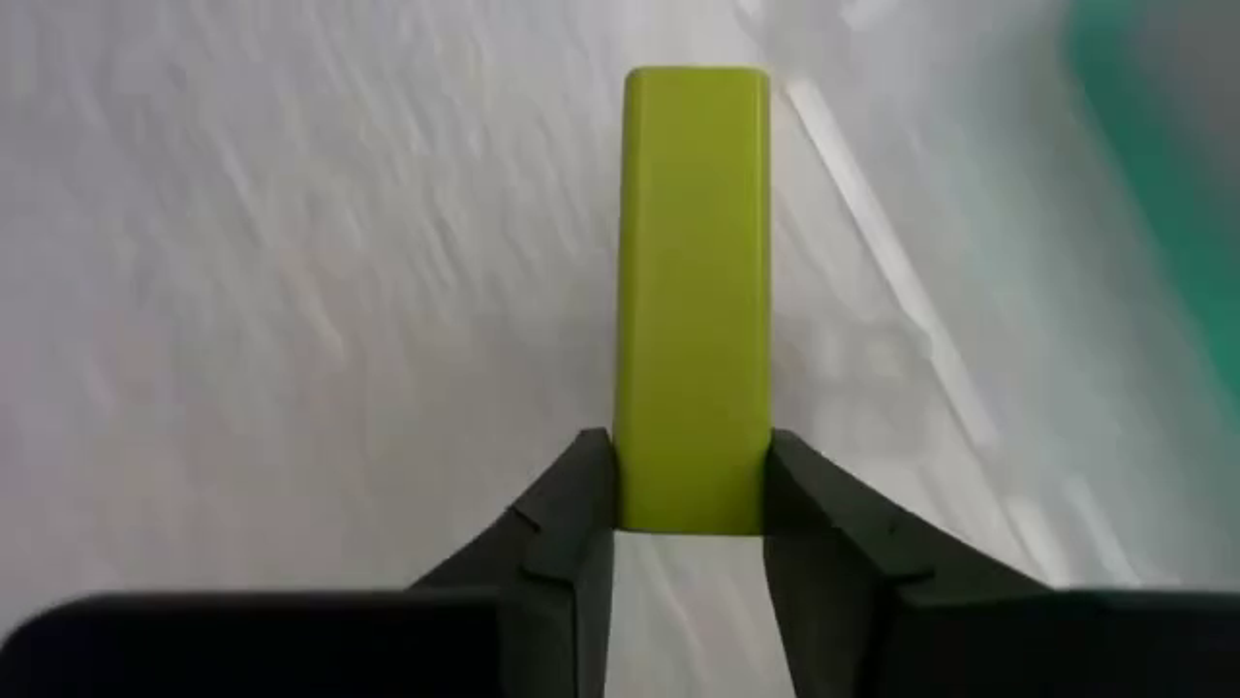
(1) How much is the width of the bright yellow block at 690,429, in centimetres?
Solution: 2.3
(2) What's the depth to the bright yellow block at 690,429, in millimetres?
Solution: 95
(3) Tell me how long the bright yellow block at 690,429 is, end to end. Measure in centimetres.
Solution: 7.2
